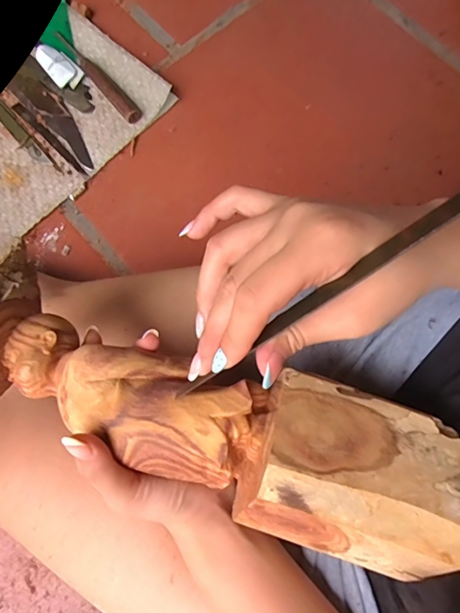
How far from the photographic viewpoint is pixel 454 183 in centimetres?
52.9

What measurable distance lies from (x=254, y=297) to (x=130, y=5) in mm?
629

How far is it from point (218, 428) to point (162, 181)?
37.9cm

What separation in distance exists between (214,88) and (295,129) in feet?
0.400

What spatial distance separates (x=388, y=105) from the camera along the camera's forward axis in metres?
0.561

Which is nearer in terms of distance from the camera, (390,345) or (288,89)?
(390,345)

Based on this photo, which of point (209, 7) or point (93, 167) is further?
point (209, 7)

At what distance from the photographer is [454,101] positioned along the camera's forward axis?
56.2cm

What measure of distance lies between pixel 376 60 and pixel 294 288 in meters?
0.535

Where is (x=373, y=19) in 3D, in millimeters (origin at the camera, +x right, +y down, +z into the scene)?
(199, -398, 594)

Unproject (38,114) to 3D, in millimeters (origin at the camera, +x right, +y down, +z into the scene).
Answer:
(-252, -252, 563)

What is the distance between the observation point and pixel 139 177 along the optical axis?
534 millimetres

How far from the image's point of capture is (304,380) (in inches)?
9.90

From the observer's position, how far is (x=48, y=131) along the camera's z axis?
55.7 cm

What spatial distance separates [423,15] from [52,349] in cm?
66.8

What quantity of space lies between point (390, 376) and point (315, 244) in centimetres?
16.8

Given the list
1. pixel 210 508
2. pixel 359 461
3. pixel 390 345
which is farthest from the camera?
pixel 390 345

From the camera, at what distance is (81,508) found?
0.926 feet

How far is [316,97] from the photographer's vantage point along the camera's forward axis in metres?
0.561

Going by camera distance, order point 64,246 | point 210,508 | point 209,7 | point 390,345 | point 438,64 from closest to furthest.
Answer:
point 210,508, point 390,345, point 64,246, point 438,64, point 209,7

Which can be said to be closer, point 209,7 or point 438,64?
point 438,64

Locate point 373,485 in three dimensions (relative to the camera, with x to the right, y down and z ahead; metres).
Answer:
(0.074, 0.092, 0.220)

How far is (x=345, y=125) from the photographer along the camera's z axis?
560 millimetres
